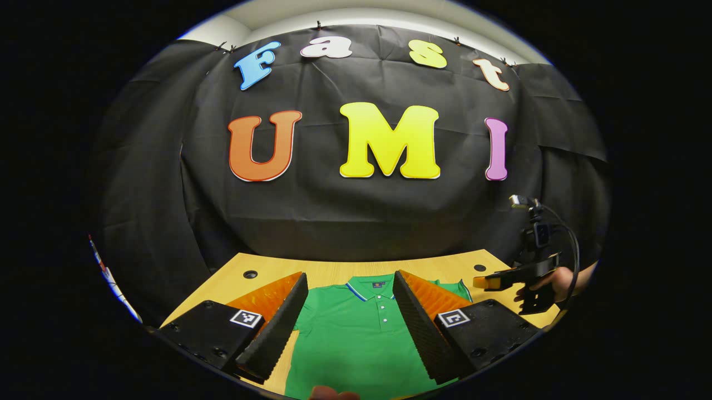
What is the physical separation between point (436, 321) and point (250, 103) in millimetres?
844

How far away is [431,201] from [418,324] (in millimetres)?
547

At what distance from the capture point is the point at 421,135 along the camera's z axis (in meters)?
0.537

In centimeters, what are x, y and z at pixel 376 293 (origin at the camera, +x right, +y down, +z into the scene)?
(6.4, 28.5, 44.0)

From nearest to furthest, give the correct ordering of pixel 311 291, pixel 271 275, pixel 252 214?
pixel 311 291
pixel 271 275
pixel 252 214

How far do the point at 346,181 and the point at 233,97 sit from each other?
0.680 meters

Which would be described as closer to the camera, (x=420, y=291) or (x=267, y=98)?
(x=420, y=291)

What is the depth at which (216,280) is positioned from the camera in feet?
1.360

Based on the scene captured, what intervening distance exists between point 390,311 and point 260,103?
904 mm

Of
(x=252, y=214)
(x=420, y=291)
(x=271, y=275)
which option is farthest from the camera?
(x=252, y=214)

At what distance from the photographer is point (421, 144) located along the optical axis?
54.2cm

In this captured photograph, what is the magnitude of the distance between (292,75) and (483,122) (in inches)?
30.99

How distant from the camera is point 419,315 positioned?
0.252ft

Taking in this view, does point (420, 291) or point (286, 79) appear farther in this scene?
point (286, 79)

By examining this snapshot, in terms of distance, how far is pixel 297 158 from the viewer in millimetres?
564

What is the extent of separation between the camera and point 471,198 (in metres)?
0.565

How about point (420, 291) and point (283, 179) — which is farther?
point (283, 179)

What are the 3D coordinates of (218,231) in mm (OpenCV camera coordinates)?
(-588, 134, 602)

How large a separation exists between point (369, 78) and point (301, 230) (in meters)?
0.691

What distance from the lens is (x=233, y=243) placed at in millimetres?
621

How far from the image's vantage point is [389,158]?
1.836 ft

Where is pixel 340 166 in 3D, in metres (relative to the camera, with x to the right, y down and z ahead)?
(-0.045, -0.141, 0.570)

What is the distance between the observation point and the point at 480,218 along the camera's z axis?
1.940 ft
